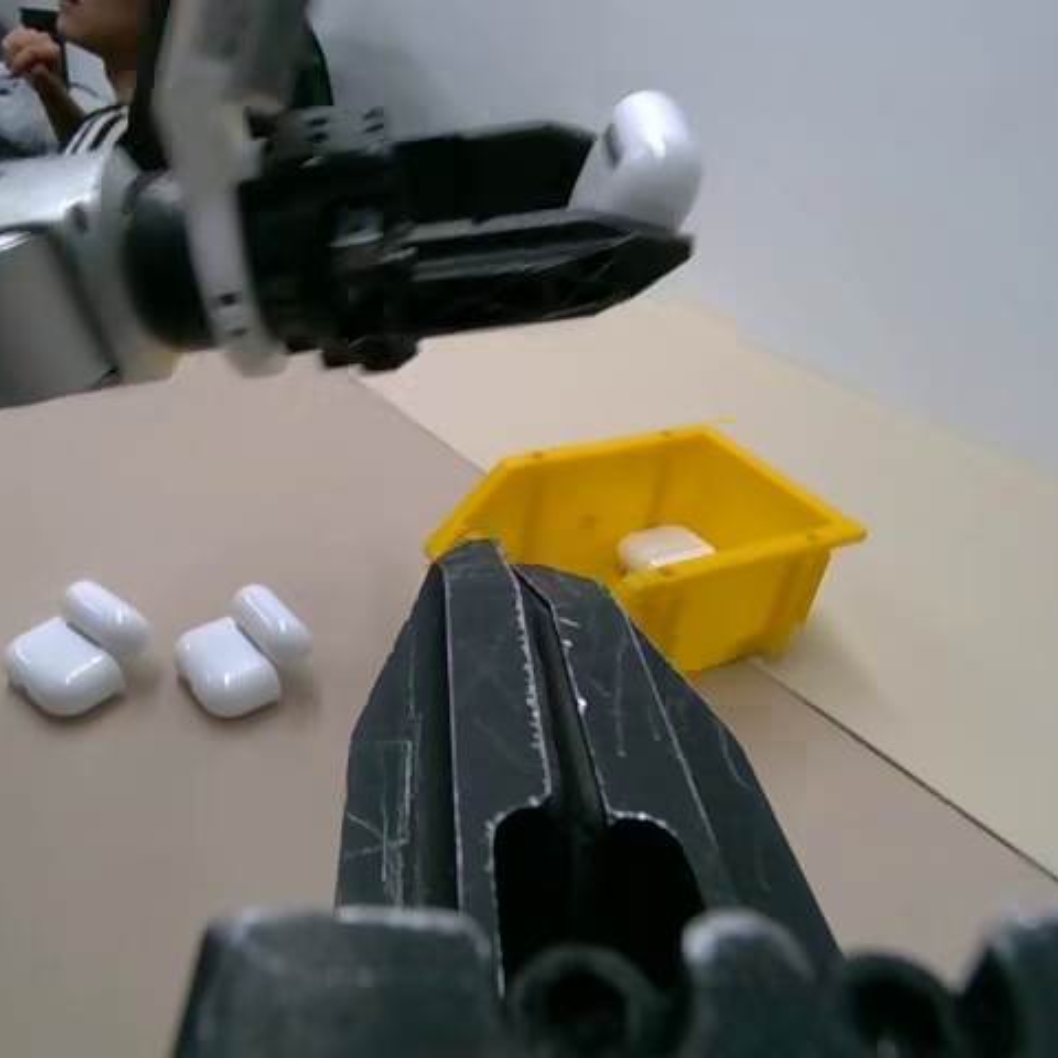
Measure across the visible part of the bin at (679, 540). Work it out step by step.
Real size ~ 16.1 cm
Endpoints: (504, 461), (811, 600)
Size in pixels = sqrt((811 - 504)**2 + (600 - 461)**2) = 337 px
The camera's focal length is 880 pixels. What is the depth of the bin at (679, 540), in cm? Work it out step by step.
Distance from the camera = focal length * real size / size in pixels = 880 * 16.1 / 337 = 42.0 cm
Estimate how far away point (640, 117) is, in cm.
20.9
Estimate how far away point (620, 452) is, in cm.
46.4
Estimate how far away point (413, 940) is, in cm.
4.5
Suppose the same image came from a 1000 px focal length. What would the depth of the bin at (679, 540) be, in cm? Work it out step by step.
Distance from the camera = focal length * real size / size in pixels = 1000 * 16.1 / 337 = 47.8 cm
